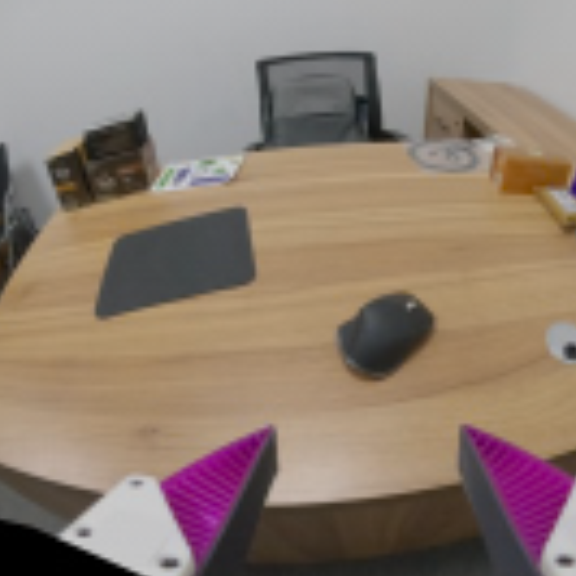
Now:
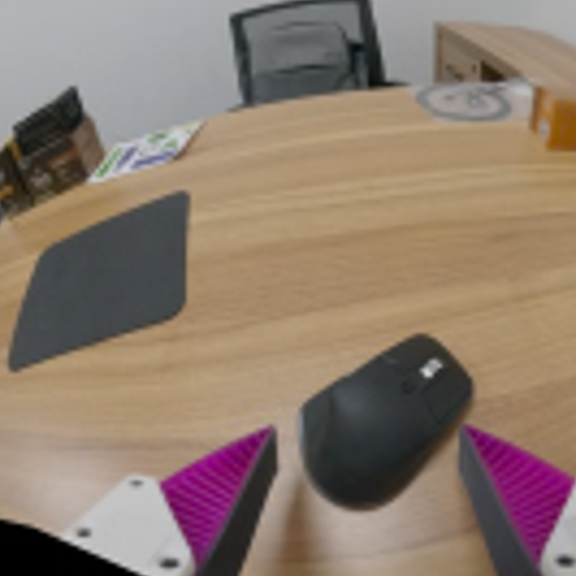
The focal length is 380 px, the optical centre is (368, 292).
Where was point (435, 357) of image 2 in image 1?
[413, 301]
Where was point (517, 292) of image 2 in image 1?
[464, 278]
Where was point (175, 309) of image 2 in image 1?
[248, 278]
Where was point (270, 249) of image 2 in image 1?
[311, 247]
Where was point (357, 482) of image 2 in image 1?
[372, 357]
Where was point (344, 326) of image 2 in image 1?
[360, 290]
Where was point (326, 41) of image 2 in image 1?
[337, 93]
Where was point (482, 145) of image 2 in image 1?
[452, 189]
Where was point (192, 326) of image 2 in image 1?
[263, 288]
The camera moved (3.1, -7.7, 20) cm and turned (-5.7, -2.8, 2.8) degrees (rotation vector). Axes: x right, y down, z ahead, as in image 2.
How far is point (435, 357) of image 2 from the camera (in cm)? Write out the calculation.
In image 1: (413, 301)
Lens distortion: small
Corrected for the turn = (413, 301) rotated by (5.7, 2.8, -2.8) degrees = (432, 260)
Disparity in y = 260 - 357 = -97 px
Pixels from centre = 260 - 292 = -32 px
Depth = (focal length * move down - pixels from centre * move ahead) / disparity = (380 * (-7.7) - (-32) * 20) / (-97) = (-2926 - (-640)) / (-97) = -2286 / (-97) = 23.6 cm
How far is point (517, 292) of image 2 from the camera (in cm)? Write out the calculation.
In image 1: (464, 278)
Lens distortion: too large to triangulate
Estimated depth: about 29.9 cm
